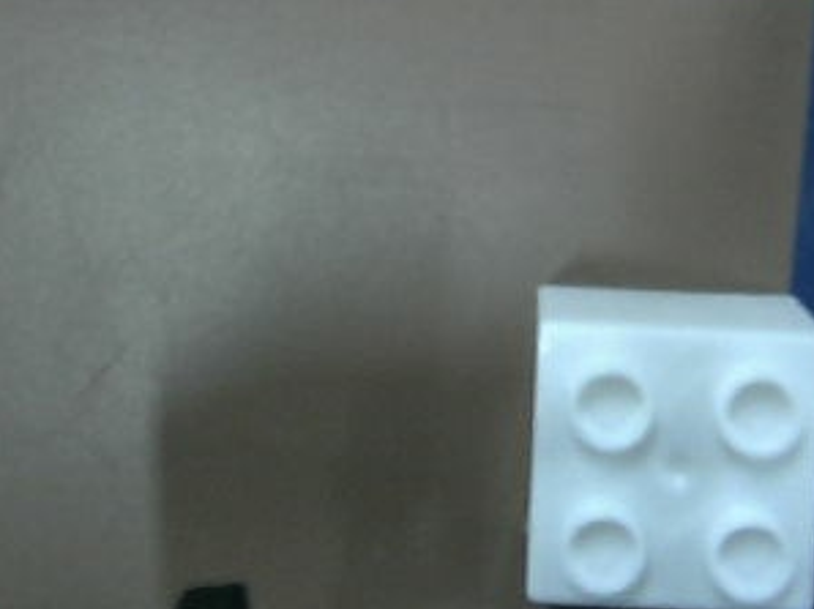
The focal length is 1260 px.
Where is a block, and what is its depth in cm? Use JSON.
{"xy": [678, 424], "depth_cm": 14.4}
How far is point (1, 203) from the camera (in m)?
0.160
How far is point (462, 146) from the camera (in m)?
0.158
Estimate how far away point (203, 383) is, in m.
0.163
